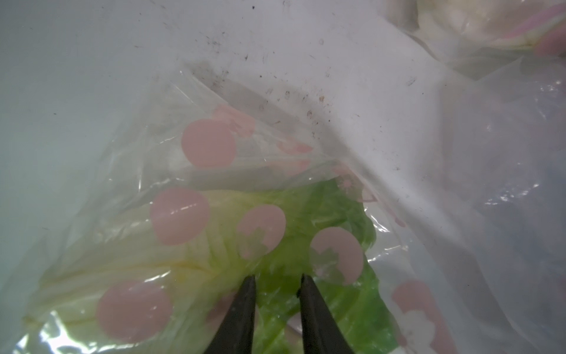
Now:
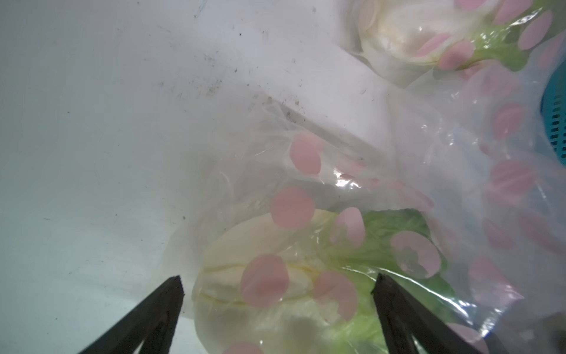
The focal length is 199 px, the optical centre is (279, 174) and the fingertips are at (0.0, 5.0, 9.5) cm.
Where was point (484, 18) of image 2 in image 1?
out of view
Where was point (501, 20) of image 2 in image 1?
out of view
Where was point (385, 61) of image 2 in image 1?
[452, 42]
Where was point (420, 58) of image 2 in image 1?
[508, 40]
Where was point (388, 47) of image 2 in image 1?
[462, 23]
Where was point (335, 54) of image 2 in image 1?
[380, 32]
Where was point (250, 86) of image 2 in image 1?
[263, 77]
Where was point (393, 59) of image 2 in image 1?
[465, 40]
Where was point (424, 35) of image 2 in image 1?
[526, 8]
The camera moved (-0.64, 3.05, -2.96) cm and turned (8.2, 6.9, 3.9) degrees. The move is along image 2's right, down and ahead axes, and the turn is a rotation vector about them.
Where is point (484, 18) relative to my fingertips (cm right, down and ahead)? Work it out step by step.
Match in image 1: out of view, so can't triangulate
Depth by eye ≈ 15.3 cm
Right of the camera ≈ 15.8 cm
Down from the camera ≈ -11.3 cm
From the fingertips = (right, down, depth) - fingertips = (15.8, -11.3, 15.3) - (0.0, 5.0, 9.5) = (15.8, -16.3, 5.8) cm
Between the fingers? no
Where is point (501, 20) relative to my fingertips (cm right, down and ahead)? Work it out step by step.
Match in image 1: out of view, so can't triangulate
Depth by eye ≈ 15.5 cm
Right of the camera ≈ 17.4 cm
Down from the camera ≈ -11.2 cm
From the fingertips = (right, down, depth) - fingertips = (17.4, -11.2, 15.5) - (0.0, 5.0, 9.5) = (17.4, -16.2, 6.0) cm
Between the fingers? no
